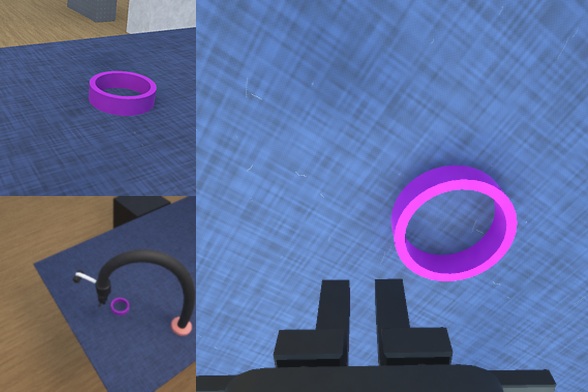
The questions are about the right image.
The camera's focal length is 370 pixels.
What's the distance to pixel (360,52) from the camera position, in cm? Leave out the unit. 22.9
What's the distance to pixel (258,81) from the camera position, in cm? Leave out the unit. 23.0
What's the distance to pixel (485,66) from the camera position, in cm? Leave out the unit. 24.3
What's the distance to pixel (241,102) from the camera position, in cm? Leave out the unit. 23.5
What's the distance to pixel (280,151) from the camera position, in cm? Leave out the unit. 25.5
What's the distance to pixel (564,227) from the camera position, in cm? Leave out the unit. 31.5
